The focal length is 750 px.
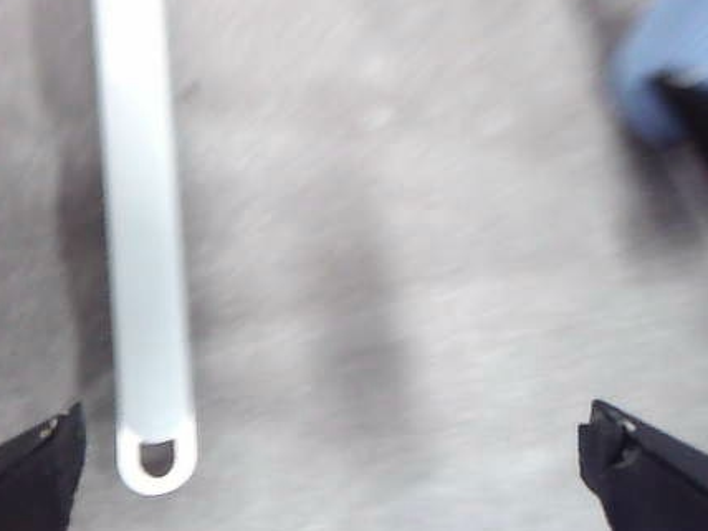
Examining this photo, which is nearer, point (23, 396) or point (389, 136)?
point (23, 396)

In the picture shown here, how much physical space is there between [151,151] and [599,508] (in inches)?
7.34

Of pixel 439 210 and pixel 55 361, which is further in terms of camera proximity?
pixel 439 210

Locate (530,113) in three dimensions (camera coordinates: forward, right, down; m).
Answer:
(0.297, 0.069, -0.060)

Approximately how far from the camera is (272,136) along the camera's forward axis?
0.819 ft

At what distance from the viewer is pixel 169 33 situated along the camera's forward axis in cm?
24.7

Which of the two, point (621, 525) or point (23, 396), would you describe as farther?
point (23, 396)

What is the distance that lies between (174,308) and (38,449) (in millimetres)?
115

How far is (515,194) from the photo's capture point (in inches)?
11.10

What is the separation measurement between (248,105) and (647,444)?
0.613 feet

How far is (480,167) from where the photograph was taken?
279 millimetres

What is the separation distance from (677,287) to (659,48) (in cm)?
9.2

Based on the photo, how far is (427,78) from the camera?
283mm

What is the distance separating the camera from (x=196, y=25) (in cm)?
25.2

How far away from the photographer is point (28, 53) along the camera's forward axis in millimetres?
226

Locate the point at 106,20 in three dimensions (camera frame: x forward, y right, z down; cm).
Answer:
(22.1, -7.3, -7.2)

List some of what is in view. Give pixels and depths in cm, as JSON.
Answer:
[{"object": "brush handle", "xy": [144, 210], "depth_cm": 21.1}]

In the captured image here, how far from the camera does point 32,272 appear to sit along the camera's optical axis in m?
0.207
